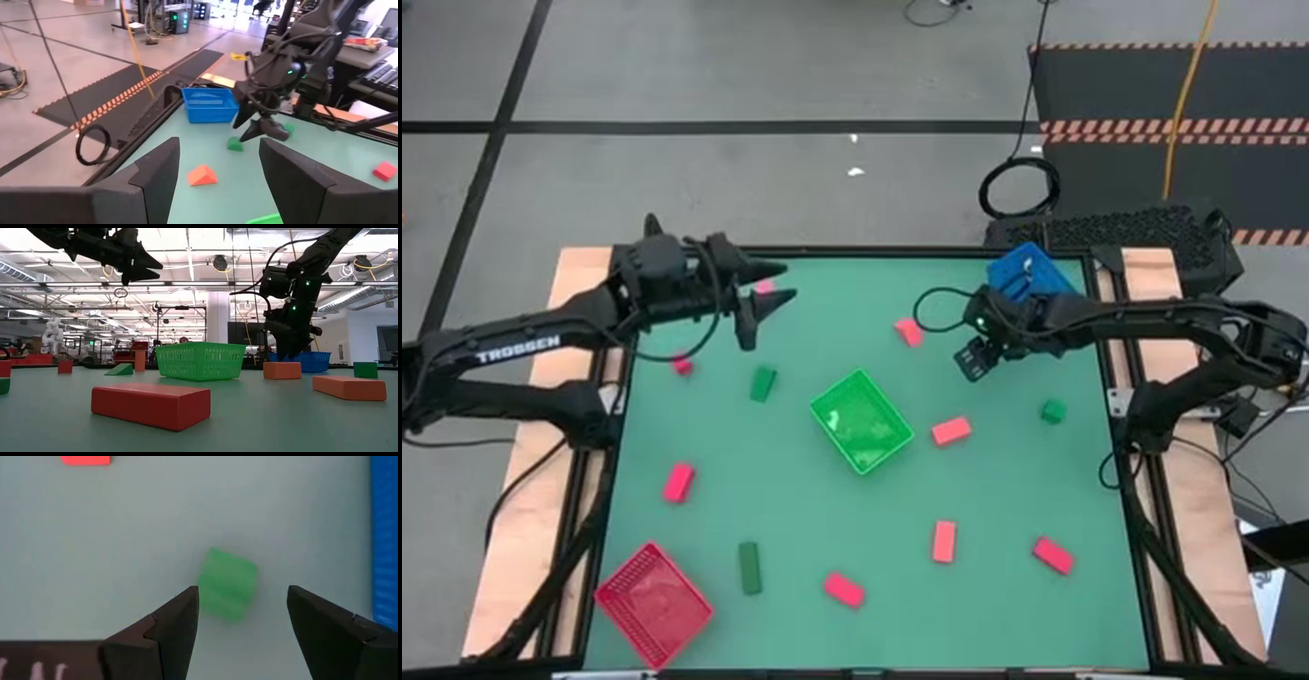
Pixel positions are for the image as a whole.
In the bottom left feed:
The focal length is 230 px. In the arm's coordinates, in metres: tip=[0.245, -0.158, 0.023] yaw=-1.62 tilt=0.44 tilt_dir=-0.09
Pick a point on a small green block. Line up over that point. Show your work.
Small green block: at (227, 584)
Spot straight below the gripper: (237, 589)
Offset right in the image ≈ -0.006 m
Offset up in the image ≈ 0.004 m
Image right, in the arm's axes = (cos(yaw), sin(yaw)) = (cos(-1.62), sin(-1.62)) = (-0.049, -0.999)
Image up, in the arm's axes = (-sin(yaw), cos(yaw)) = (0.999, -0.049)
Move = offset right · image right + offset up · image up = -0.006 · (-0.049, -0.999) + 0.004 · (0.999, -0.049) = (0.004, 0.006) m
Goal = tip + move = (0.245, -0.158) + (0.004, 0.006) = (0.249, -0.152) m
Distance to move = √(0.004² + 0.006²) = 0.007 m
Lined up before the move (within 0.02 m)? 0.007 < 0.02, so yes
